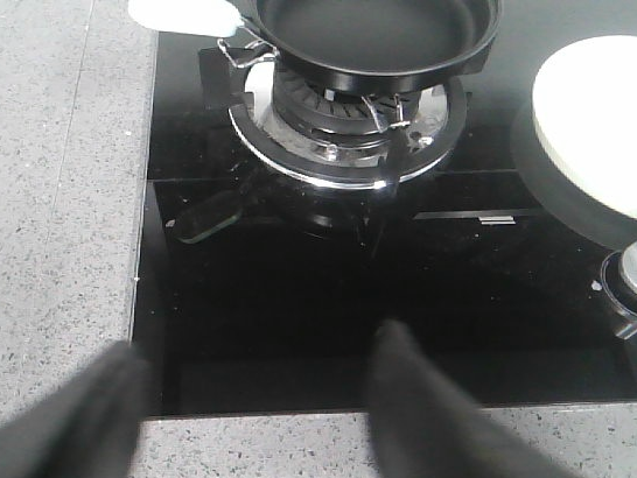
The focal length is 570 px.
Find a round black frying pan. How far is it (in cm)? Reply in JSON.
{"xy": [362, 47], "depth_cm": 37.1}
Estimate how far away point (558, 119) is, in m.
0.424
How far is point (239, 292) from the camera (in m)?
0.351
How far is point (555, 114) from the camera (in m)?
0.428
